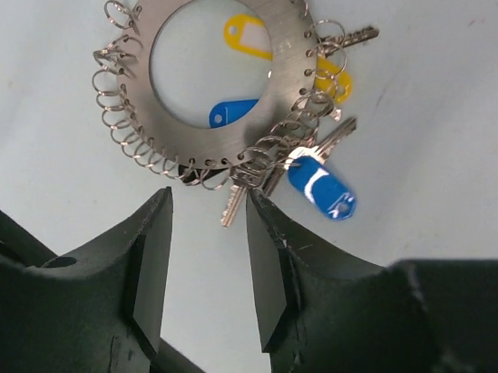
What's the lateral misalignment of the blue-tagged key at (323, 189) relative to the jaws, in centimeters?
Approximately 7.0cm right.
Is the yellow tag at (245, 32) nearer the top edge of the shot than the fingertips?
Yes.
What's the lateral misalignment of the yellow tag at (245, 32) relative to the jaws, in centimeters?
Approximately 2.3cm right.
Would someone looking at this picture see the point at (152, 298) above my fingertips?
No.
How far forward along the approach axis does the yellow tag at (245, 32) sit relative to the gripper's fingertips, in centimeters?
Approx. 12.9cm.
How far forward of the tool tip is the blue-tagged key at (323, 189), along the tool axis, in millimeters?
Approx. 42mm.
